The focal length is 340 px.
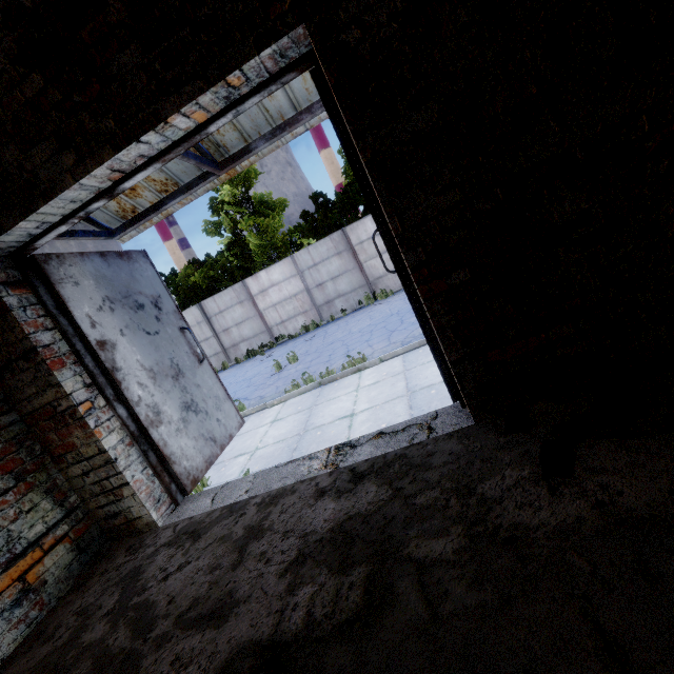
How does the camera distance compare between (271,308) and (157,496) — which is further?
(271,308)

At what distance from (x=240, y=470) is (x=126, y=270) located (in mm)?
3859

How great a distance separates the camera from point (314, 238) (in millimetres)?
18938

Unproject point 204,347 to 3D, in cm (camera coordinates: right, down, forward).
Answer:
(-730, 55, 1861)

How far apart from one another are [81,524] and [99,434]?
758mm

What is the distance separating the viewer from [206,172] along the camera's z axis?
3.43 m

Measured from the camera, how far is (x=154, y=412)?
9.25 feet

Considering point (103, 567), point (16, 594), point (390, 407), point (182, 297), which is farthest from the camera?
point (182, 297)

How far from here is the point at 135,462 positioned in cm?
256

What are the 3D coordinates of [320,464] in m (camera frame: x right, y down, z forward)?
(-0.11, 0.88, 2.31)

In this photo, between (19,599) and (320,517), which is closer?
(320,517)

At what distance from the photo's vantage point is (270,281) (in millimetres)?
17172

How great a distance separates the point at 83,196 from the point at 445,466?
2.63 metres

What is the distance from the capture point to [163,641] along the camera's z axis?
1.52m

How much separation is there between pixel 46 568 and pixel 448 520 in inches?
104

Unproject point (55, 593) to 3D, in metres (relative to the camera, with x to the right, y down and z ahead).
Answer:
(-1.87, 1.70, 2.23)

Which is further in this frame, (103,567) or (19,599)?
(103,567)

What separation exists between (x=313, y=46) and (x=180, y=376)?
9.17ft

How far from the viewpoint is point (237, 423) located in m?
3.78

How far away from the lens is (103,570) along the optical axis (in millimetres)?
2326

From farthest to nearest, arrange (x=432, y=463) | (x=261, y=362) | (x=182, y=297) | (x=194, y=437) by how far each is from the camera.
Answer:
(x=182, y=297)
(x=261, y=362)
(x=194, y=437)
(x=432, y=463)

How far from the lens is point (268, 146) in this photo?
11.3 ft

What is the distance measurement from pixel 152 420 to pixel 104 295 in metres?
1.13
